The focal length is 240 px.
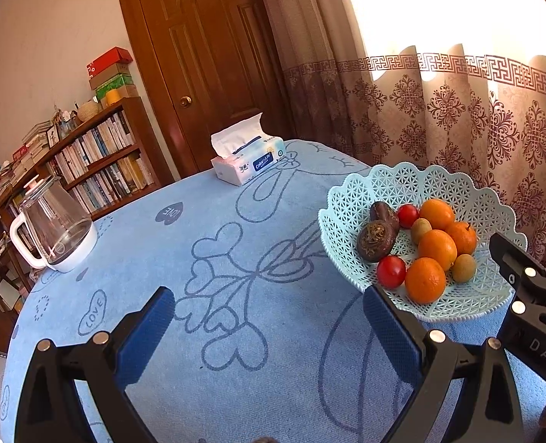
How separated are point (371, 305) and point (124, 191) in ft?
4.821

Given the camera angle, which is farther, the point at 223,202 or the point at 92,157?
the point at 92,157

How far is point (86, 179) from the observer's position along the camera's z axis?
3.623ft

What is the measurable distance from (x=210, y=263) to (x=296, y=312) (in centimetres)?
12.9

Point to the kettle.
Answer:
[57, 228]

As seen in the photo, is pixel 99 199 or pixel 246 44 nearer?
pixel 246 44

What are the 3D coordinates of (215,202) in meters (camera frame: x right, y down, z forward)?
(-0.099, -0.033, 0.399)

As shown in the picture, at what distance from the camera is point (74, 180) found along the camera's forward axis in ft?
3.485

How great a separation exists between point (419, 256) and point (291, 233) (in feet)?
0.502

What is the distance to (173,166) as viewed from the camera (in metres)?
1.371

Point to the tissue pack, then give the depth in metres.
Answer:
(248, 159), 0.420 metres

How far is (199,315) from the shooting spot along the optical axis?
222 mm

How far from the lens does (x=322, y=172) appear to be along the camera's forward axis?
15.17 inches

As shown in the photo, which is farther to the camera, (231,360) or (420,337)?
(231,360)

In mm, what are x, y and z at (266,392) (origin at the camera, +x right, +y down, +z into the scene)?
(-4, 131, 146)

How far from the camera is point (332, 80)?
85.9 cm

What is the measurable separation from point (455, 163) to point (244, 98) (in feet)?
3.779

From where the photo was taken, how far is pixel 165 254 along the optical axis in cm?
31.6

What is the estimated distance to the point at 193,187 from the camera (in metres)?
0.481
